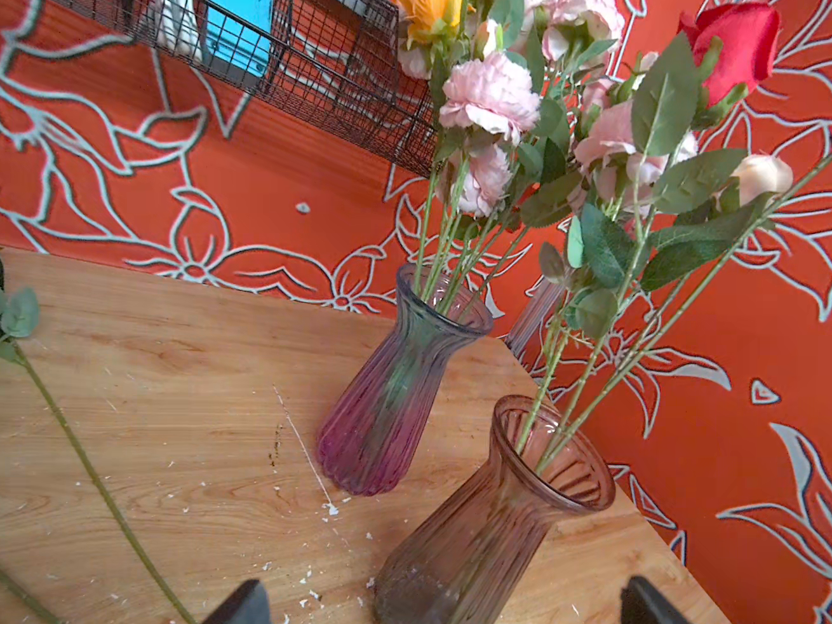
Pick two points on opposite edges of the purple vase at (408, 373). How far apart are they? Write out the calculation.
Actual size ≈ 22.3 cm
Edge pixels: (350, 493), (450, 289)
Size in pixels = √((450 − 350)² + (493 − 289)²) = 227 px
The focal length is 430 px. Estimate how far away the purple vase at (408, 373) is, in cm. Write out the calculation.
Distance from the camera = focal length × actual size ÷ size in pixels = 430 × 22.3 ÷ 227 = 42.2 cm
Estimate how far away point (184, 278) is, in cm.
60.3
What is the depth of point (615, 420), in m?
0.87
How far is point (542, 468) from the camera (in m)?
0.32
